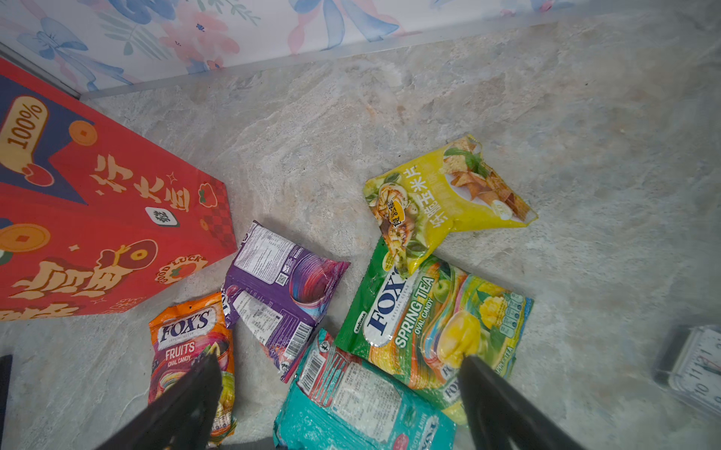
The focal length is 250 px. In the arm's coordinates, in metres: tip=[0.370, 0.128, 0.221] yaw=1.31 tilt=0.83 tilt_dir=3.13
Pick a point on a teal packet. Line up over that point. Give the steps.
Teal packet: pixel (349, 407)
Where the gripper would land: (384, 335)
Offset right in the image ≈ -0.038 m
Offset up in the image ≈ -0.061 m
Image right, in the arm's axes = (cos(yaw), sin(yaw)) = (cos(1.31), sin(1.31)) = (0.258, 0.966)
Image up, in the arm's axes = (-sin(yaw), cos(yaw)) = (-0.966, 0.258)
Move = offset right * image right + offset up * image up = -0.038 * (0.258, 0.966) + (-0.061) * (-0.966, 0.258) = (0.049, -0.052) m
Target = tip + move = (0.370, 0.128) + (0.049, -0.052) = (0.419, 0.076) m
Distance to move = sqrt(0.049^2 + (-0.052)^2) = 0.071 m
Lined up to begin with (within 0.02 m)? 0.071 >= 0.02, so no
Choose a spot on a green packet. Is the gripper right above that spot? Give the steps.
Green packet: pixel (429, 319)
Where the gripper would land: (384, 335)
Offset right in the image ≈ 0.046 m
Offset up in the image ≈ 0.015 m
Image right, in the arm's axes = (cos(yaw), sin(yaw)) = (cos(1.31), sin(1.31)) = (0.258, 0.966)
Image up, in the arm's axes = (-sin(yaw), cos(yaw)) = (-0.966, 0.258)
Move = offset right * image right + offset up * image up = 0.046 * (0.258, 0.966) + 0.015 * (-0.966, 0.258) = (-0.003, 0.048) m
Target = tip + move = (0.370, 0.128) + (-0.003, 0.048) = (0.367, 0.176) m
Distance to move = sqrt((-0.003)^2 + 0.048^2) = 0.048 m
Lined up (within 0.02 m)? 0.048 >= 0.02, so no
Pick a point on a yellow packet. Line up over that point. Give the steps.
Yellow packet: pixel (441, 194)
Where the gripper would land: (384, 335)
Offset right in the image ≈ 0.070 m
Offset up in the image ≈ 0.134 m
Image right, in the arm's axes = (cos(yaw), sin(yaw)) = (cos(1.31), sin(1.31)) = (0.258, 0.966)
Image up, in the arm's axes = (-sin(yaw), cos(yaw)) = (-0.966, 0.258)
Move = offset right * image right + offset up * image up = 0.070 * (0.258, 0.966) + 0.134 * (-0.966, 0.258) = (-0.111, 0.102) m
Target = tip + move = (0.370, 0.128) + (-0.111, 0.102) = (0.259, 0.230) m
Distance to move = sqrt((-0.111)^2 + 0.102^2) = 0.151 m
Lined up to begin with (within 0.02 m)? 0.151 >= 0.02, so no
